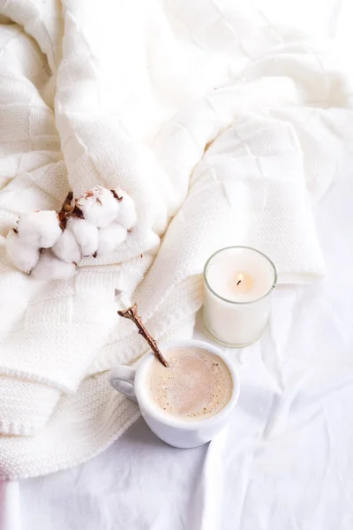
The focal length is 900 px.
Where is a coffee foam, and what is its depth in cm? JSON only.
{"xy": [190, 383], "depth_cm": 75.6}
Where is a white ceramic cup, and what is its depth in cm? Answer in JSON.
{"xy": [163, 419], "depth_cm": 72.9}
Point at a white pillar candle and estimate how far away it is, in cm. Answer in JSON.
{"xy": [237, 295], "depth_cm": 82.7}
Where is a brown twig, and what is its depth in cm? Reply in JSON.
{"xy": [143, 331], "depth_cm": 76.2}
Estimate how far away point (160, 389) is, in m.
0.752
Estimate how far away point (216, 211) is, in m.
0.877
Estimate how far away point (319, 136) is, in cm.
99.1
